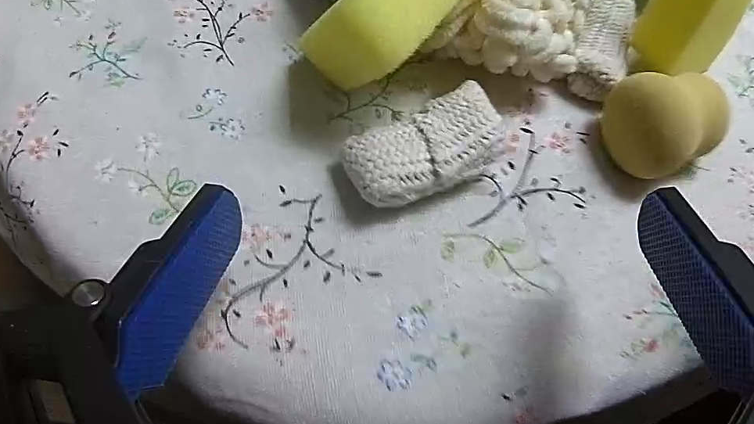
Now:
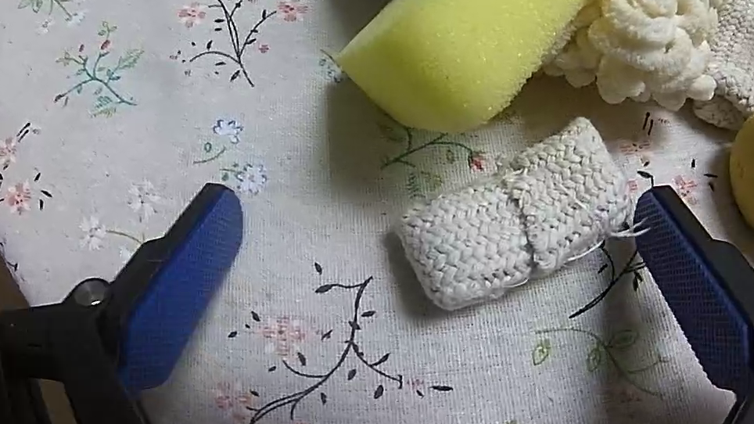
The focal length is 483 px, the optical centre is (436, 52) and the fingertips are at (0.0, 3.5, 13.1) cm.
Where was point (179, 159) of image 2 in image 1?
[177, 116]
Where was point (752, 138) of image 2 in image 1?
[609, 100]
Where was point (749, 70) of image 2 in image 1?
[611, 54]
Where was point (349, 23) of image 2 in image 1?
[304, 22]
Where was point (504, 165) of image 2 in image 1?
[415, 112]
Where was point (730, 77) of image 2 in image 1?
[592, 59]
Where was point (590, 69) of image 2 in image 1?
[478, 49]
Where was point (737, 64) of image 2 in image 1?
[601, 50]
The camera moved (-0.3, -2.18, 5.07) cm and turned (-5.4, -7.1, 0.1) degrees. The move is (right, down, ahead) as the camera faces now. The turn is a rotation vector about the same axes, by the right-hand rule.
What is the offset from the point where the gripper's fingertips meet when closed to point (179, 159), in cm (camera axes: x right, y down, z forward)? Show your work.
Same point in image 1: (177, 116)
Lens distortion: noticeable, but triangulation still works here
Without the rotation = (177, 116) rotated by (5.4, 7.1, -0.1) degrees = (251, 68)
Shift in y = 68 - 159 = -91 px
Pixels from centre = 68 - 52 = 16 px
Depth = (focal length * move down - pixels from centre * move ahead) / shift = (483 * (-2.18) - 16 * 5.07) / (-91) = (-1052.94 - 81.12) / (-91) = -1134.06 / (-91) = 12.5 cm
Right of the camera ≈ -7.6 cm
Down from the camera ≈ 3.1 cm
Offset = (right, down, depth) - fingertips = (-7.6, 3.1, 12.5) - (0.0, 3.5, 13.1) = (-7.6, -0.4, -0.6) cm
Between the fingers? no
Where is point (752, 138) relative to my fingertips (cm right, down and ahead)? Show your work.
Same point in image 1: (609, 100)
Lens distortion: too large to triangulate
Depth by eye ≈ 11.2 cm
Right of the camera ≈ 8.8 cm
Down from the camera ≈ 2.4 cm
Offset = (right, down, depth) - fingertips = (8.8, 2.4, 11.2) - (0.0, 3.5, 13.1) = (8.8, -1.1, -1.9) cm
Between the fingers? no
